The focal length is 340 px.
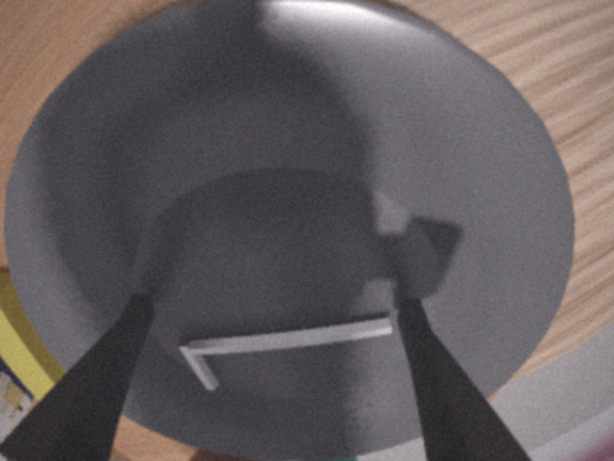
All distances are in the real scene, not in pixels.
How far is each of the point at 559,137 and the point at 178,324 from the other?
0.156m

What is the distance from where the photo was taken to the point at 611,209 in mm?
104

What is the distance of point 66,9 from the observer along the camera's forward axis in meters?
0.065

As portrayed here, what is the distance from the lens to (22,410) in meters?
0.145

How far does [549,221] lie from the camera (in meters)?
0.082

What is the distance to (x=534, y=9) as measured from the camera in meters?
0.069

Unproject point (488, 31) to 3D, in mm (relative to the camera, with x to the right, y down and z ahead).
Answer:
(51, -55, 74)

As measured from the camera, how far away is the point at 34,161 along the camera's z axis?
0.068 m

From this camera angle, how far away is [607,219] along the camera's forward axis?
4.21 inches

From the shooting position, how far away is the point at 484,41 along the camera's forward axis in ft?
0.247

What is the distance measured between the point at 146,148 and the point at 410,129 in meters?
0.066

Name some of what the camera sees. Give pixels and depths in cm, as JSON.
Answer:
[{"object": "plate", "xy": [289, 216], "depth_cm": 9.9}, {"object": "hex key", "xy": [276, 340], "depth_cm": 12.0}, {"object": "block", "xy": [11, 330], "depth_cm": 11.0}]

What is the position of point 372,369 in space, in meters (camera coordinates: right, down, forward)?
(0.029, 0.062, 0.140)
